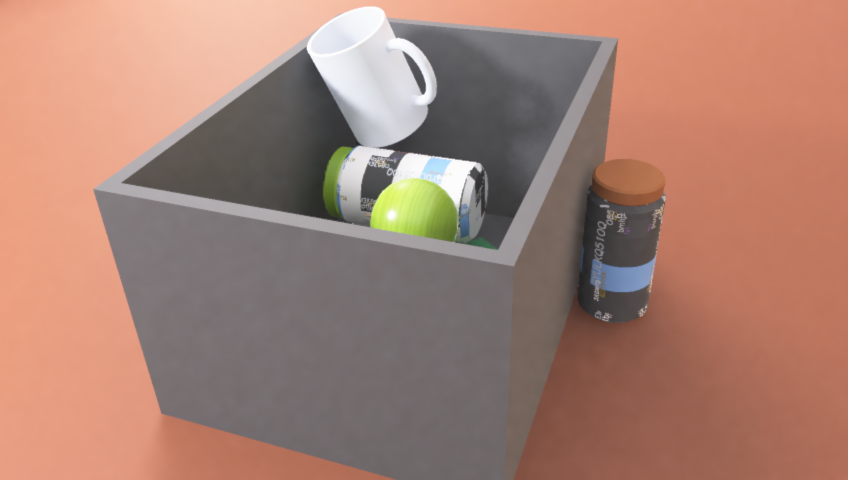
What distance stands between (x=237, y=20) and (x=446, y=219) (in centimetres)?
104.4

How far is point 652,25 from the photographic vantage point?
4.743 feet

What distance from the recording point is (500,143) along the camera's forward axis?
855 mm

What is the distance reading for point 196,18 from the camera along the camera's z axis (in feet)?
5.11

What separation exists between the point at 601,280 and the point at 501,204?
20.8 centimetres

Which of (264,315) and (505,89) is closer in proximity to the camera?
(264,315)

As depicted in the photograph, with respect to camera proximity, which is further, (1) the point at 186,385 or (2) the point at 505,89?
(2) the point at 505,89

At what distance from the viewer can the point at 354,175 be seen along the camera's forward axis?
0.77 m

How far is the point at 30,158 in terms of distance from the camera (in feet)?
3.51

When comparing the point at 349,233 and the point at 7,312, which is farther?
the point at 7,312

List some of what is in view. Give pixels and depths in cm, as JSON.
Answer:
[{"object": "mug", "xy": [372, 76], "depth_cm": 74.1}]

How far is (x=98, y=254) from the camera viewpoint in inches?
34.21

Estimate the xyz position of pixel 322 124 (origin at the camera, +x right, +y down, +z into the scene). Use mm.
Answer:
(-108, -123, 830)

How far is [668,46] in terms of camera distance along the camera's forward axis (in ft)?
4.44

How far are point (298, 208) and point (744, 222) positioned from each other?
498mm

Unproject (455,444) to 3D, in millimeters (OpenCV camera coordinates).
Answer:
(22, 145, 554)

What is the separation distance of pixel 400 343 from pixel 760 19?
1.23m

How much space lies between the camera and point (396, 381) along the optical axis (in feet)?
1.77
